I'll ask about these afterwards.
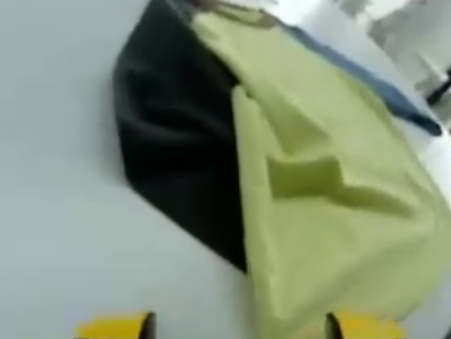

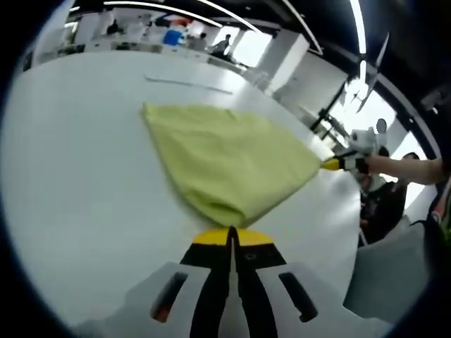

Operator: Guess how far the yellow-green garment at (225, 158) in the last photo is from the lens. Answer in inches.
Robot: The yellow-green garment at (225, 158) in the last photo is at a depth of 7.5 in.
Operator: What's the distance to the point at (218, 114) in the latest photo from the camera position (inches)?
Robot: The camera sees the point at (218, 114) in the latest photo at a depth of 11.0 in.
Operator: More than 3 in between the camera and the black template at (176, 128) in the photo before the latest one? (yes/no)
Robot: Yes
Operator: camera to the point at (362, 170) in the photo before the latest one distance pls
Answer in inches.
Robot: The depth of the point at (362, 170) in the photo before the latest one is 10.9 in.
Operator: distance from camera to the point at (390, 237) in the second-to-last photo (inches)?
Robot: The distance from the camera to the point at (390, 237) in the second-to-last photo is 9.4 in.
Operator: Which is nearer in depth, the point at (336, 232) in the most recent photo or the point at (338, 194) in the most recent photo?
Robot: Of the point at (336, 232) in the most recent photo and the point at (338, 194) in the most recent photo, the camera is closer to the point at (336, 232) in the most recent photo.
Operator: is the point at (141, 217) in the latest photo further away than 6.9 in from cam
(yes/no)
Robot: No
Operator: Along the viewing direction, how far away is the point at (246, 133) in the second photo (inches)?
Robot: The range from the camera to the point at (246, 133) in the second photo is 10.7 in.
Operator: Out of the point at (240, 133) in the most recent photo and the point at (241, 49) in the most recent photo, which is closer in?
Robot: Checking the point at (240, 133) in the most recent photo against the point at (241, 49) in the most recent photo, the one with less depth is the point at (240, 133) in the most recent photo.
